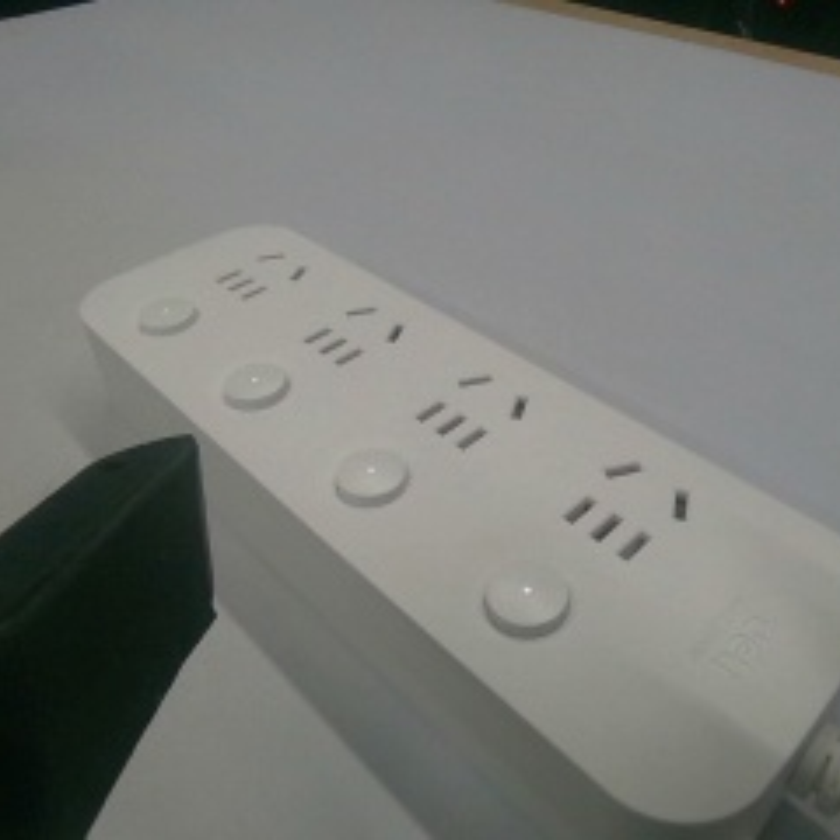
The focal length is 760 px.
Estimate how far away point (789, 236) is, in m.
0.286
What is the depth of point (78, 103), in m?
0.411
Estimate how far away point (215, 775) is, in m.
0.142
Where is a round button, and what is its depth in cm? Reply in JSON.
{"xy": [526, 600], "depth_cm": 13.0}
